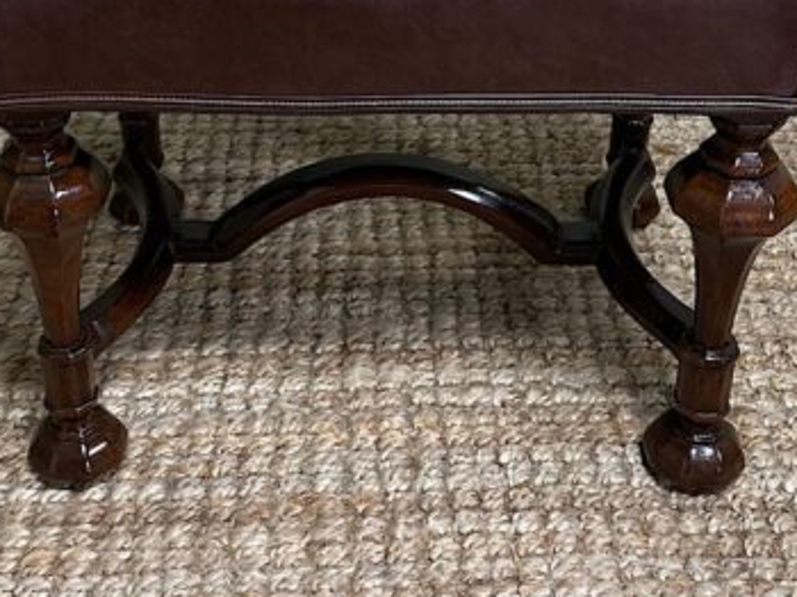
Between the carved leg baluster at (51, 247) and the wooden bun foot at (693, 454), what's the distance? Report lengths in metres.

0.50

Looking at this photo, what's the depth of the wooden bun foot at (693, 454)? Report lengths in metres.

1.63

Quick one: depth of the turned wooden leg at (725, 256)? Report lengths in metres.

1.56

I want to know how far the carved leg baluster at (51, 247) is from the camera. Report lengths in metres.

1.56

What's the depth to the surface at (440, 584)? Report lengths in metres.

1.56

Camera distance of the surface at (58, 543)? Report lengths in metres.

1.60

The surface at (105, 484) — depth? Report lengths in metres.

1.65

